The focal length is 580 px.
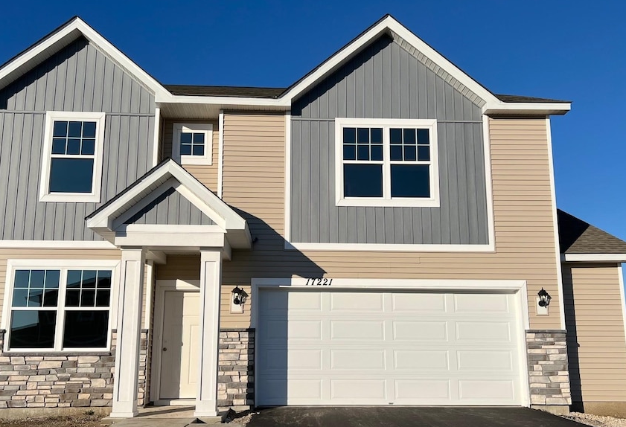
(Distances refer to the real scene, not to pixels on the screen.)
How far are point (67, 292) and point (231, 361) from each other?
3.27 metres

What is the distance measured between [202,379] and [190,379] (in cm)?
177

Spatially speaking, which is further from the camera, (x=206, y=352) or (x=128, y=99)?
(x=128, y=99)

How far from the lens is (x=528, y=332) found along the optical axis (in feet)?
36.2

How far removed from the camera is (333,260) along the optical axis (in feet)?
36.3

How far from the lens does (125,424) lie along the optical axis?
8562 mm

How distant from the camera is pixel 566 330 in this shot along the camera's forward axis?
11.3 meters

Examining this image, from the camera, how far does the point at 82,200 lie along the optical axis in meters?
10.9

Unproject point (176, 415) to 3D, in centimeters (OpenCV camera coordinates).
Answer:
(-224, 330, 956)

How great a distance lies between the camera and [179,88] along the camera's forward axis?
41.7 feet

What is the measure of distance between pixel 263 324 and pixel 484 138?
5.72 m

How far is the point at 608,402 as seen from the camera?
37.5 feet

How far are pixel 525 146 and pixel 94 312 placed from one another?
892 centimetres

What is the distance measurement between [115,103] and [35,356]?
4954mm

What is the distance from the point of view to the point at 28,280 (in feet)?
34.8

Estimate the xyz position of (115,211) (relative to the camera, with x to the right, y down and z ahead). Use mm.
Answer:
(-3110, -29, 9126)

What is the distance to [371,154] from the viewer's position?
11.5 m

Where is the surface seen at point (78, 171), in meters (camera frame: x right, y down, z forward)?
(-4.50, -0.81, 11.06)

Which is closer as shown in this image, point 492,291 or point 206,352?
point 206,352

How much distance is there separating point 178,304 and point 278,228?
7.84ft
